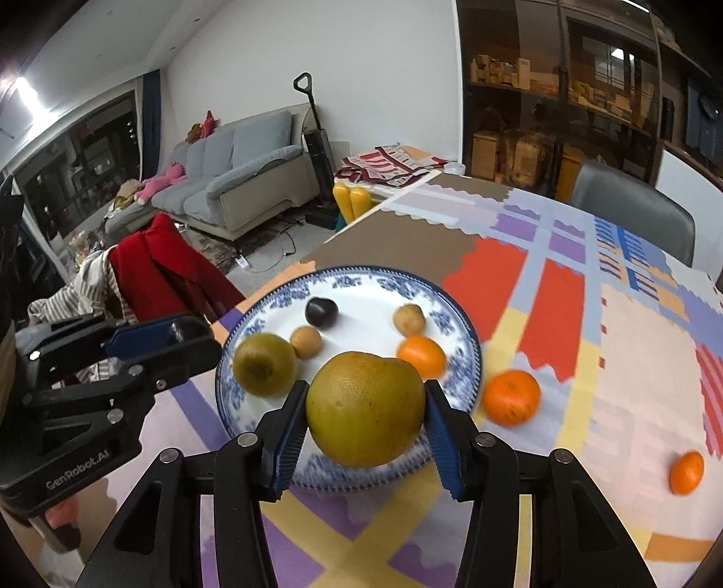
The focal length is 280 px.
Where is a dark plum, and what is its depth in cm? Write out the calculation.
Location: (321, 311)
Endpoints: (305, 311), (337, 315)
Size in the image = √((337 - 305)² + (315 - 311)²) = 32 px
Real size ≈ 2.8 cm
Depth = focal length · real size / size in the image = 280 · 2.8 / 32 = 24.5 cm
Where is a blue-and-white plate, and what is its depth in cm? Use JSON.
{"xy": [457, 312], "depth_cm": 23.2}
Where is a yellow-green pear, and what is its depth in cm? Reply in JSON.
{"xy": [364, 410], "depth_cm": 9.2}
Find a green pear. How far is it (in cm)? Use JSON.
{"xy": [265, 364], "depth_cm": 17.9}
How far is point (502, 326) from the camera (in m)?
0.233
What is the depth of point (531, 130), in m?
0.846
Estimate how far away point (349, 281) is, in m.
0.282
